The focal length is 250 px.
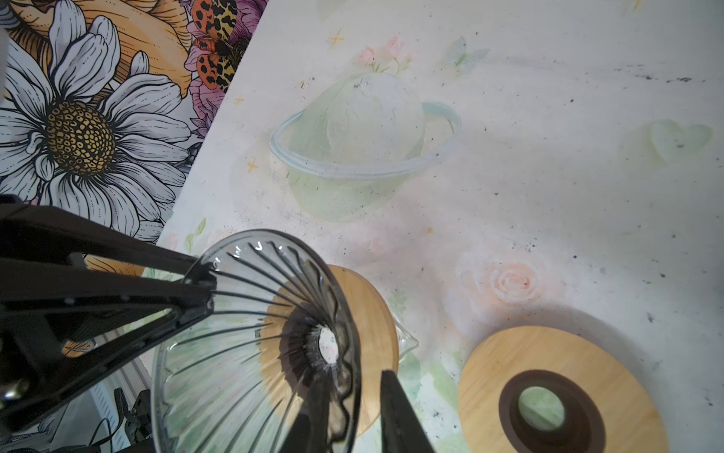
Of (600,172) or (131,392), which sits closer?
(600,172)

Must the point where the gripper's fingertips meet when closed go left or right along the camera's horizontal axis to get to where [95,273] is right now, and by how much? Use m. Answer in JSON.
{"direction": "left", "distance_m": 0.102}

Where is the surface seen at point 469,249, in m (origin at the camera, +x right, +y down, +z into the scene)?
(0.112, 0.009, 0.246)

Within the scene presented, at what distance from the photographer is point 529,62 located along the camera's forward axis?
0.254 meters

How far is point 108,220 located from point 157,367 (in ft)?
1.589

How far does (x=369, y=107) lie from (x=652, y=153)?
0.270m

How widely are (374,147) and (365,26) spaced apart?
0.180m

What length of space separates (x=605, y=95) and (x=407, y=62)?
0.201 m

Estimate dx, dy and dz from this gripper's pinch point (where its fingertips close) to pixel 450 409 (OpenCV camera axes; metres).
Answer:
(0.088, 0.093, 0.135)

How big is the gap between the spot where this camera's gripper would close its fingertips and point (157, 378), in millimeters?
109

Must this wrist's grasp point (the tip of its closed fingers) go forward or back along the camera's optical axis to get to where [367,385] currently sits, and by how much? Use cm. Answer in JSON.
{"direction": "forward", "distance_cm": 5.0}

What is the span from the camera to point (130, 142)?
1.450 feet

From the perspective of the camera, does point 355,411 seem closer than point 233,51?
Yes

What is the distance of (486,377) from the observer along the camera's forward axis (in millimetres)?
201

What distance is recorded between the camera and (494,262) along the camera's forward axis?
0.772 feet

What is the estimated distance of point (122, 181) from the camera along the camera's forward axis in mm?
454

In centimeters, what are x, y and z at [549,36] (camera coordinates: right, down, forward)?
(19.3, -18.8, 25.1)

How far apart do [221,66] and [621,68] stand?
0.605 meters

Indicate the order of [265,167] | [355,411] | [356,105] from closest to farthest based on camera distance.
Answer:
[355,411] → [356,105] → [265,167]

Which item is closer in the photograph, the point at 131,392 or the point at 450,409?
the point at 450,409

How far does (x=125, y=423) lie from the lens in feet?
1.332

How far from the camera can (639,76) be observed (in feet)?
0.705

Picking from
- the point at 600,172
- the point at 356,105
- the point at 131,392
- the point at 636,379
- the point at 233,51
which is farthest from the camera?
the point at 233,51

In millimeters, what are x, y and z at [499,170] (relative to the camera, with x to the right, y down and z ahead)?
(141, -64, 248)

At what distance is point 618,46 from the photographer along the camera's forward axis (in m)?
0.225

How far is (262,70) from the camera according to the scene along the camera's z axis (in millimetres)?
438

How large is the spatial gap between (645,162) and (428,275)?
7.50 inches
